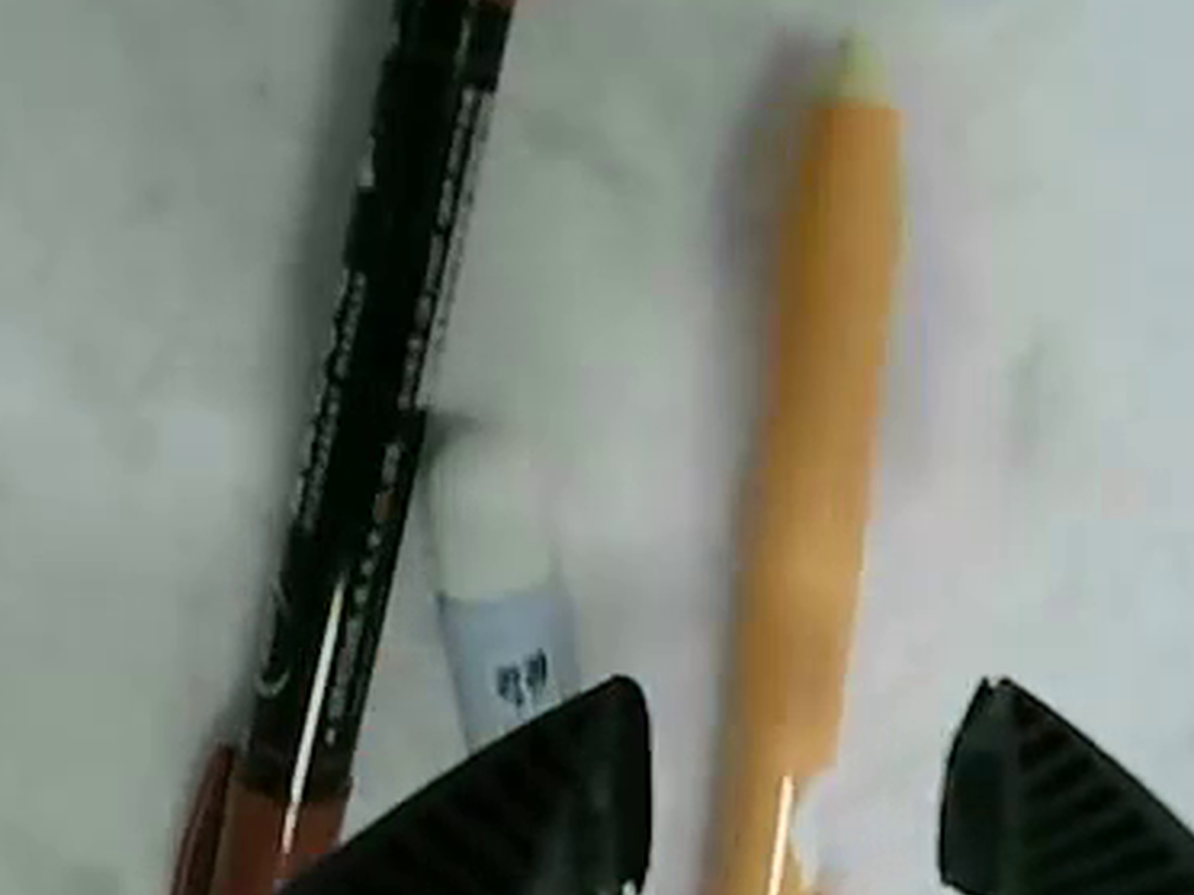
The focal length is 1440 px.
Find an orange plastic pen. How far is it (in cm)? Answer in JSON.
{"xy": [797, 556], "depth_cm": 14.5}
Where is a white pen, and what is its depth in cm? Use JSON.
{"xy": [499, 591], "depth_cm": 14.3}
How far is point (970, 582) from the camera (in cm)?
15.2
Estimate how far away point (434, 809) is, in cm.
11.0
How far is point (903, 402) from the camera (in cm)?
14.6
